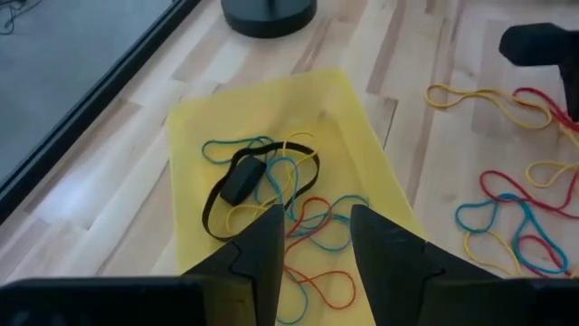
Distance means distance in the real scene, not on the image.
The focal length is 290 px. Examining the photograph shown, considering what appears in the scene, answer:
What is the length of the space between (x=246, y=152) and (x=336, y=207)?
4.45 inches

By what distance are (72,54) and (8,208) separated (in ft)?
6.33

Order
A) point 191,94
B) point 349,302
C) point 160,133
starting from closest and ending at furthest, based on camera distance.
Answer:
1. point 349,302
2. point 160,133
3. point 191,94

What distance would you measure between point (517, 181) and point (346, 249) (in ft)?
0.64

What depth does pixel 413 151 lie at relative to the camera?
1.072 feet

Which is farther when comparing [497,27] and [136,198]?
[497,27]

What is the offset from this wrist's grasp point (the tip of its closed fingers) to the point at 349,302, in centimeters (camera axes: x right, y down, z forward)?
(4.0, 10.0, 14.4)

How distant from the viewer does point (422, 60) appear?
0.40m

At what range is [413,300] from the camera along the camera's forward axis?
63 mm

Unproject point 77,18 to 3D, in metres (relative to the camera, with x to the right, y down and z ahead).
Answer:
(-1.452, -0.996, 1.961)

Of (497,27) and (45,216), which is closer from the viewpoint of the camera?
(45,216)

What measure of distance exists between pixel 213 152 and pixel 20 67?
2.18 metres

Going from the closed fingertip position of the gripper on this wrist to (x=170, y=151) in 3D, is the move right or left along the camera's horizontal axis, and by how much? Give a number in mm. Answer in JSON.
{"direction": "left", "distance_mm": 121}

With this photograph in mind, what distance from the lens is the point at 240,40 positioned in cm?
44.1

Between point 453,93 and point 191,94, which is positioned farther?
point 191,94

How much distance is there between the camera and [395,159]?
32.3 cm

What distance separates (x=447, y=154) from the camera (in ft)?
1.06

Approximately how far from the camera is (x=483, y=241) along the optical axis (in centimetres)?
27.4

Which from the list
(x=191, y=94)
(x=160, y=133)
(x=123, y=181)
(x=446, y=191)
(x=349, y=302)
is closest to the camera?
(x=349, y=302)

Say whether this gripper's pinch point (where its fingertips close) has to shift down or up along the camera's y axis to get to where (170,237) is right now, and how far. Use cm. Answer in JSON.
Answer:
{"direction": "down", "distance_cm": 5.4}

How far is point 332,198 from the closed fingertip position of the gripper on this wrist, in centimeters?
19.6

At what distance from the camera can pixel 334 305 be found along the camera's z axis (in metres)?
0.25

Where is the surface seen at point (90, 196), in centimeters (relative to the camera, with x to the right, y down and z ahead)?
(-22.6, 3.5, 32.6)

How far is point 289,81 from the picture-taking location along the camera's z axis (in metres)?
0.31

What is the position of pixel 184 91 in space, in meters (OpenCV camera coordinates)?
(-0.146, -0.100, 0.396)

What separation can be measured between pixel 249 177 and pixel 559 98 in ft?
1.25

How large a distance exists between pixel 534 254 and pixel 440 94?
0.20m
